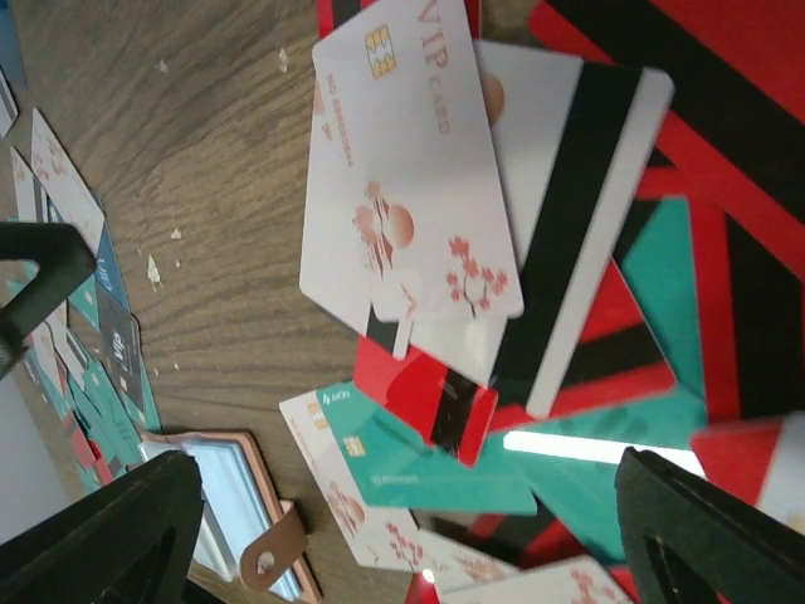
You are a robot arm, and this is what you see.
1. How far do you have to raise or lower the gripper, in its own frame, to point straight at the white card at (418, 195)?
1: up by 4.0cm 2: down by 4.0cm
1
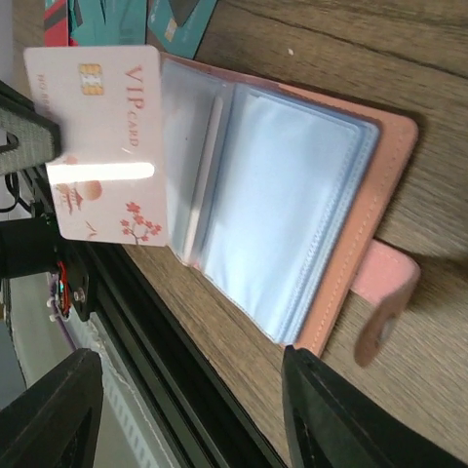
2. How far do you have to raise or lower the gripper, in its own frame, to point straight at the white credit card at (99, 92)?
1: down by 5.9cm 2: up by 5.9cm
2
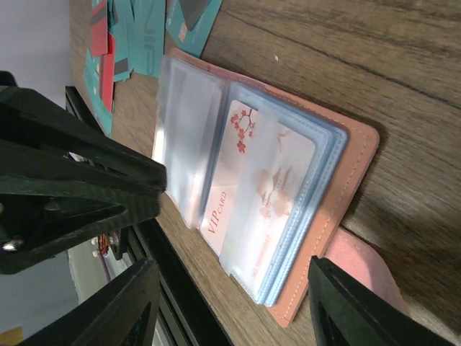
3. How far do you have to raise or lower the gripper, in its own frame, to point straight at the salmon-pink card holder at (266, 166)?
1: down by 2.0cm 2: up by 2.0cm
2
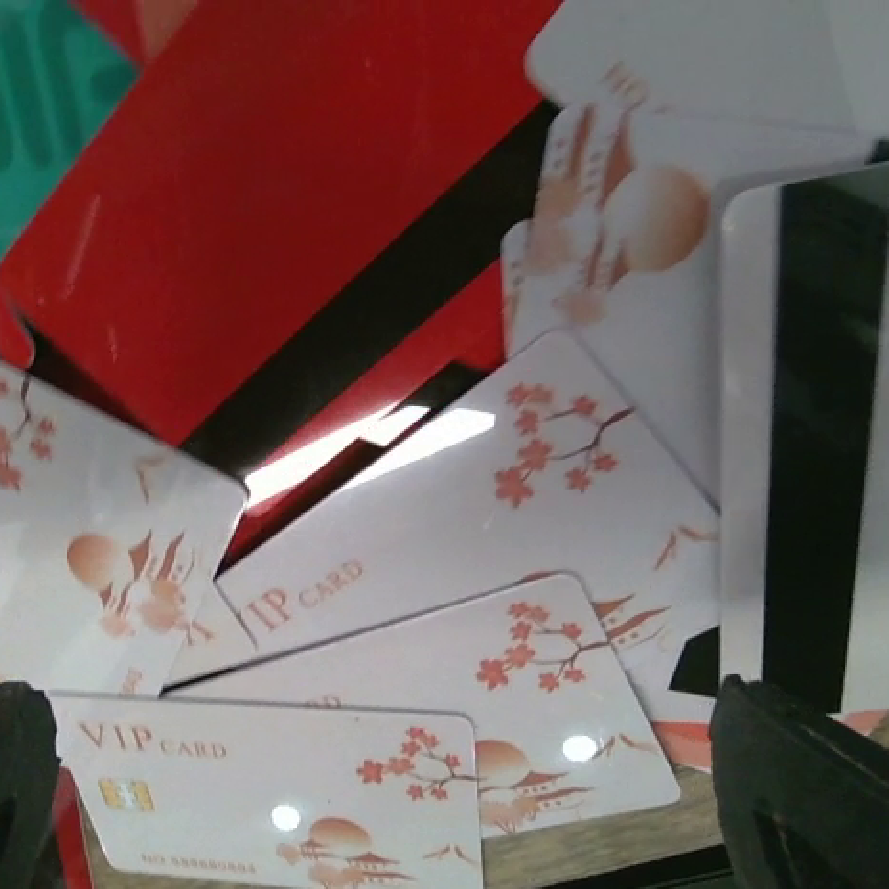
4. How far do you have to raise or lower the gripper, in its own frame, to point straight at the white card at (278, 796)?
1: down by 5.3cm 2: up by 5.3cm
1
